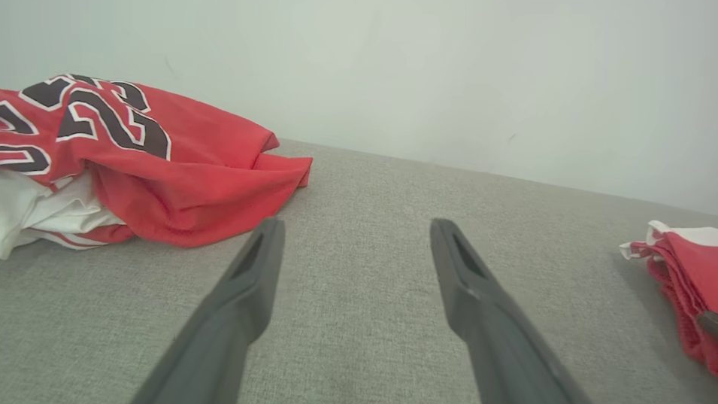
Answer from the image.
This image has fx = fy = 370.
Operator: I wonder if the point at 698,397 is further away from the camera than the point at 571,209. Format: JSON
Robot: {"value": false}
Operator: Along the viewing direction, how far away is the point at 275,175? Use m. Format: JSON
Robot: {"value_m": 0.284}
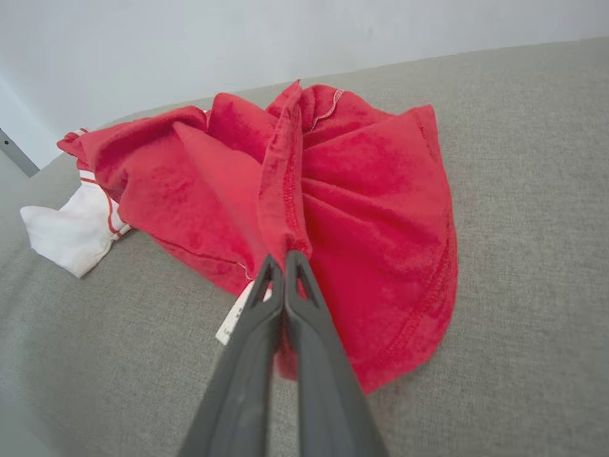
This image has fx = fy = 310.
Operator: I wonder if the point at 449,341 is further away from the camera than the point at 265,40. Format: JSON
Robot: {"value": false}
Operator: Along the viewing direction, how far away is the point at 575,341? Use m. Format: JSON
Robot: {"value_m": 0.126}
